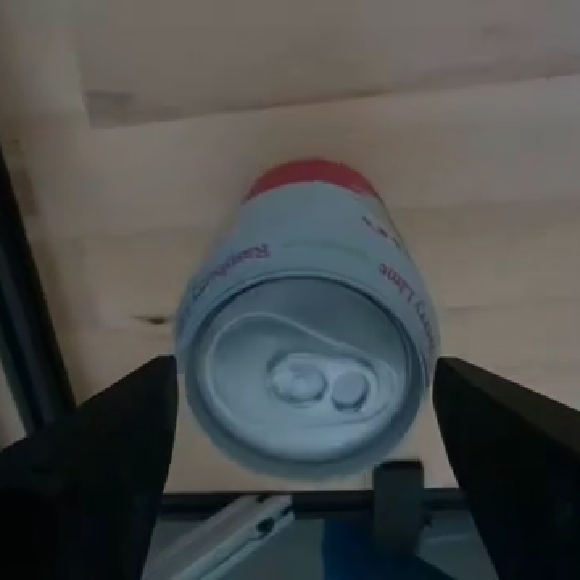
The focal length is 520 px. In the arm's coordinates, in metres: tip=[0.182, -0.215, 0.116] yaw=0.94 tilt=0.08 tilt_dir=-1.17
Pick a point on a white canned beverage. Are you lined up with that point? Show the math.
White canned beverage: at (306, 324)
Spot straight below the gripper: (313, 374)
Error right in the picture ~ -0.002 m
Error up in the picture ~ 0.011 m
Picture right, in the arm's axes = (cos(yaw), sin(yaw)) = (cos(0.94), sin(0.94)) = (0.590, 0.808)
Picture up, in the arm's axes = (-sin(yaw), cos(yaw)) = (-0.808, 0.590)
Move = error right * picture right + error up * picture up = -0.002 * (0.590, 0.808) + 0.011 * (-0.808, 0.590) = (-0.010, 0.005) m
Goal = tip + move = (0.182, -0.215) + (-0.010, 0.005) = (0.172, -0.210) m
Length of the move = sqrt((-0.010)**2 + 0.005**2) = 0.011 m
Lined up (within 0.02 m)? 0.011 < 0.02, so yes
